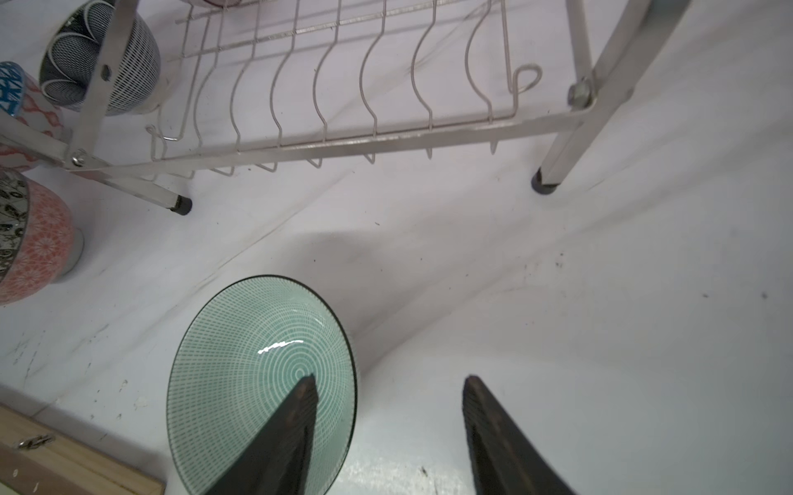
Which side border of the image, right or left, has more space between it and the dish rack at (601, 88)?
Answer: Left.
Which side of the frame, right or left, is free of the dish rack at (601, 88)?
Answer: Left.
